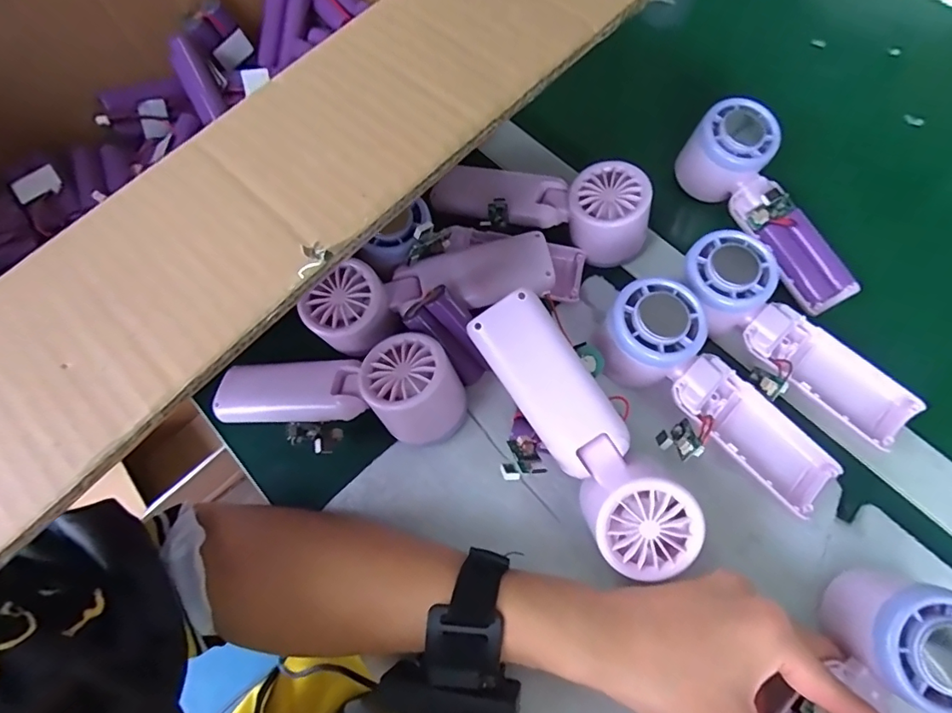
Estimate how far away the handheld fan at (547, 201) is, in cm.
36.4
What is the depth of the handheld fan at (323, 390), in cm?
33.1
